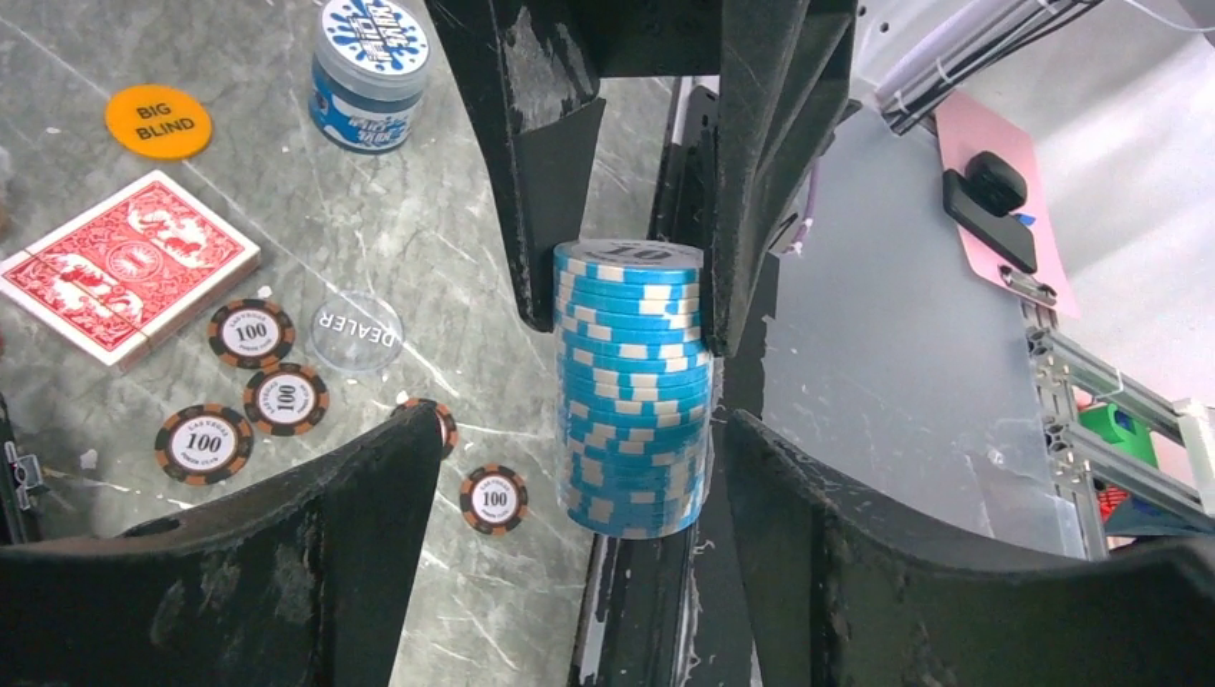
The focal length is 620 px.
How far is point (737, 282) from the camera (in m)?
0.129
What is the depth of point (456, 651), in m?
0.319
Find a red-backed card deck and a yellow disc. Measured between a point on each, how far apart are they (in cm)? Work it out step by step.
Red-backed card deck: at (115, 279), depth: about 29.2 cm
Yellow disc: at (158, 120), depth: about 34.2 cm
Gap across the image: about 9.6 cm
Depth gap = 34.2 - 29.2 = 5.0 cm
Distance = sqrt(gap across the image^2 + depth gap^2) = sqrt(9.6^2 + 5.0^2) = 10.8 cm
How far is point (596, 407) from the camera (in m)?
0.140
